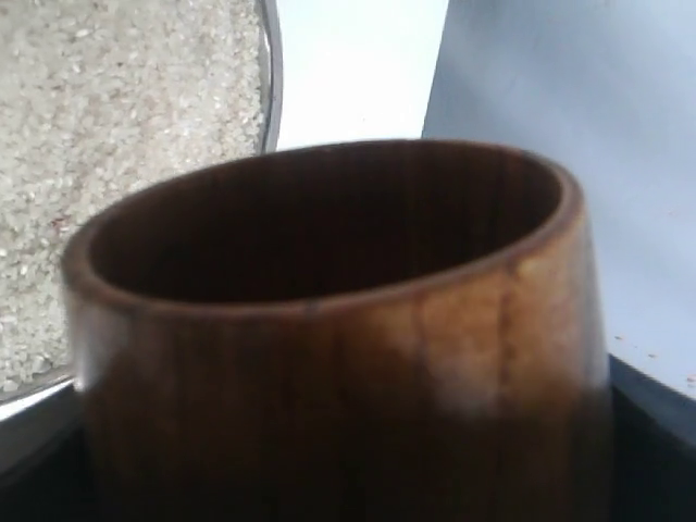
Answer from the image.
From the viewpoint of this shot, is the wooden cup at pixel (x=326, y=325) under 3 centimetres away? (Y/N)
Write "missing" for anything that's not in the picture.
N

